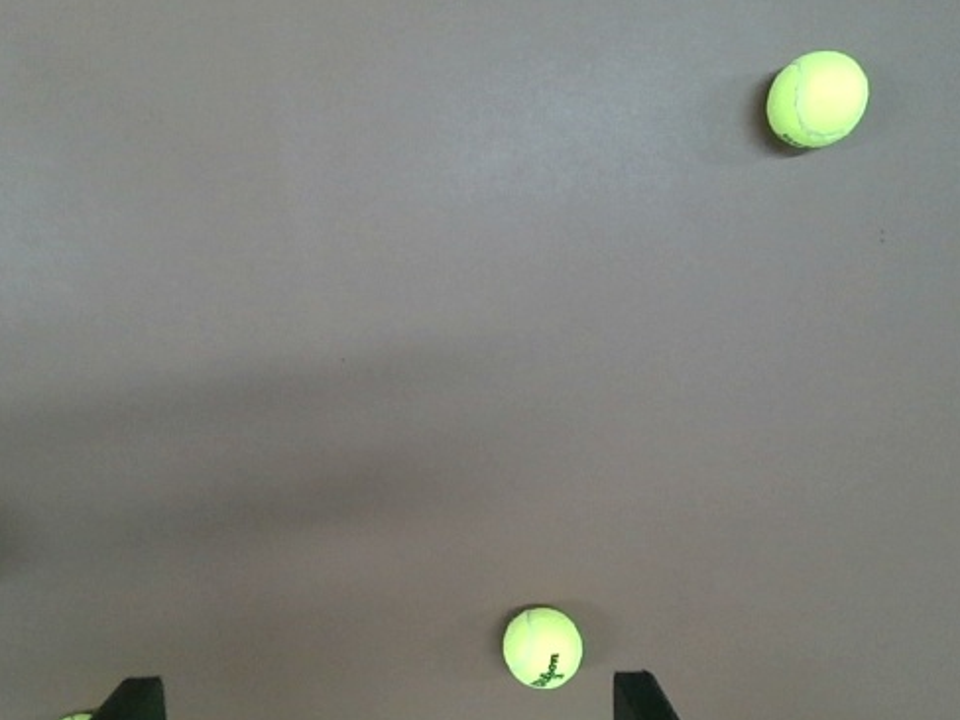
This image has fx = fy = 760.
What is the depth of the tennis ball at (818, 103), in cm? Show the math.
Real size ≈ 6.4 cm
Edge pixels: (818, 52), (818, 146)
Size in pixels = 146 − 52 = 94 px
Depth = focal length × real size ÷ size in pixels = 760 × 6.4 ÷ 94 = 51.7 cm
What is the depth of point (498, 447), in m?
0.65
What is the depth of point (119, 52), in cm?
58.6
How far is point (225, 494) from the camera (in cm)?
67.0
